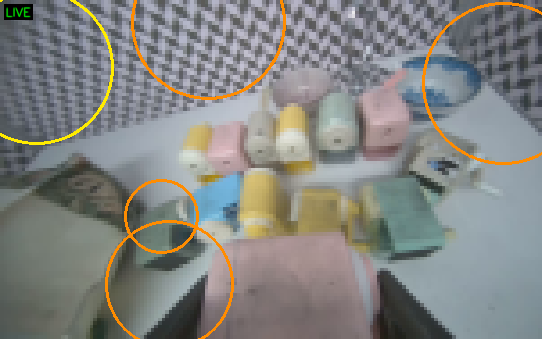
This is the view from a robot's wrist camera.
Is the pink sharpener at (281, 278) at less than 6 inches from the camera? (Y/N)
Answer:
Y
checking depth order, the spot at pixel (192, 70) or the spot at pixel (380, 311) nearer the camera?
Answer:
the spot at pixel (380, 311)
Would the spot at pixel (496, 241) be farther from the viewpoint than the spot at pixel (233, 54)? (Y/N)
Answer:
N
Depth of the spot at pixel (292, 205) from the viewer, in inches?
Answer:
roughly 9.6 inches
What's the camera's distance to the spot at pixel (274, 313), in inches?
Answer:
roughly 2.7 inches
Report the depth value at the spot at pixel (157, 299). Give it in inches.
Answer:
roughly 10.2 inches
